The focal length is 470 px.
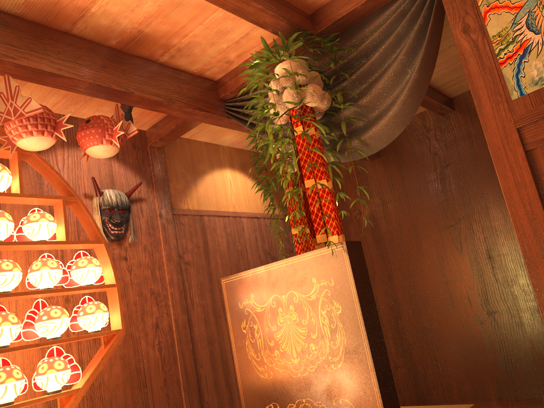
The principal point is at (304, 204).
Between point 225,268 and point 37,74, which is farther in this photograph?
point 225,268

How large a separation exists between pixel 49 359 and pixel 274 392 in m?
1.01

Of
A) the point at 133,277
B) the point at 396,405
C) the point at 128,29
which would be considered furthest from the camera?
the point at 133,277

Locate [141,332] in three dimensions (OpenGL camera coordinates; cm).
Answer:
(-105, -82, -301)

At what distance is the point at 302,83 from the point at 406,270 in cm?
250

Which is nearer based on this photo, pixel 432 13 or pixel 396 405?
pixel 396 405

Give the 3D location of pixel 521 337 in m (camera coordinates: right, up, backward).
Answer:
(1.70, -1.05, -3.69)

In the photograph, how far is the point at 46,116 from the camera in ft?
6.53

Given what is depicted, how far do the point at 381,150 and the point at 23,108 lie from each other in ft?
10.7

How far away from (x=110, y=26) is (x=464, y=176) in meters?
2.96

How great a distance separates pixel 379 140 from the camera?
236 cm

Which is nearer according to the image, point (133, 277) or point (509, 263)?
point (133, 277)

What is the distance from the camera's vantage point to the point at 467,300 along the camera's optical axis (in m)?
3.97

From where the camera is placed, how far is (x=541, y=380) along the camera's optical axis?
11.8ft

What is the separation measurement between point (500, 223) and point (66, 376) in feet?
10.6

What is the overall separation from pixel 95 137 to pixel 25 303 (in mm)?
1078

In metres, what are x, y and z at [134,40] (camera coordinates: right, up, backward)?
(-0.90, 0.86, -2.48)

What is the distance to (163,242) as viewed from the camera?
334cm

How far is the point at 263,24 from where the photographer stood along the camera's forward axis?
2371mm

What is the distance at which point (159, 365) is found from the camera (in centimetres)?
304

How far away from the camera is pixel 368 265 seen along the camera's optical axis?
459cm

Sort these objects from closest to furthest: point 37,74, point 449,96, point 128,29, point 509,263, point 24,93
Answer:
point 37,74 → point 128,29 → point 24,93 → point 509,263 → point 449,96

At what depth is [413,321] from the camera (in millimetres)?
4267
